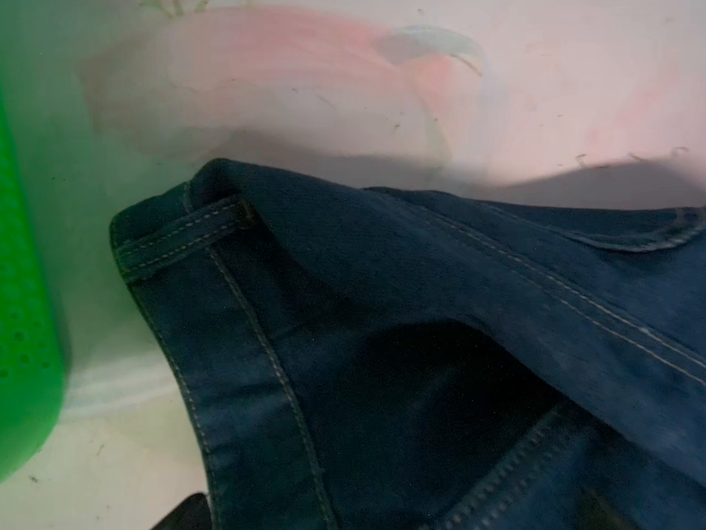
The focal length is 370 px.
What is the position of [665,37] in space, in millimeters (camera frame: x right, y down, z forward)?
(169, -114, 188)

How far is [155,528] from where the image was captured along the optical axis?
0.266 ft

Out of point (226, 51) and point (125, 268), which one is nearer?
point (125, 268)

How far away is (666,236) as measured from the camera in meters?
0.147

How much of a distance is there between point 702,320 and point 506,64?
14.1cm

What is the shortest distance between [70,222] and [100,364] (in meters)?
0.058

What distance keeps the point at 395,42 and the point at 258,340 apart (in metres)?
0.145

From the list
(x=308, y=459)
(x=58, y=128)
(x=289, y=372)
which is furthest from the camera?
(x=58, y=128)

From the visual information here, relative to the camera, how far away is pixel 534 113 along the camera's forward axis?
7.20 inches

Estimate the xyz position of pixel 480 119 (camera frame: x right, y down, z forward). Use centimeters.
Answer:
(6.4, -6.7, 18.2)

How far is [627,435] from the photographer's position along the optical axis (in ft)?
0.365

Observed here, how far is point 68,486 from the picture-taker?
0.166 meters

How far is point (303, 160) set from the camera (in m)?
0.178

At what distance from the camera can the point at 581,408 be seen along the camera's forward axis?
12.2cm

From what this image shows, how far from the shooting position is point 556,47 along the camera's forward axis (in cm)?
18.6

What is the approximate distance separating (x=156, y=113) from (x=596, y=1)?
0.224 meters

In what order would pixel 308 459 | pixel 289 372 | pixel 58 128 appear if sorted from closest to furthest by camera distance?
1. pixel 308 459
2. pixel 289 372
3. pixel 58 128

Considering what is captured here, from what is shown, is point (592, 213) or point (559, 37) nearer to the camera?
point (592, 213)

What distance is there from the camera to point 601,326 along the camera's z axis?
115 mm

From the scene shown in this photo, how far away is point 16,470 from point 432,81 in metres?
0.234

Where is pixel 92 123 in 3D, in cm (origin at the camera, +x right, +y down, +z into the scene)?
(-11.1, -5.7, 17.6)

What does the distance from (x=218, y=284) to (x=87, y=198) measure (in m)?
0.070
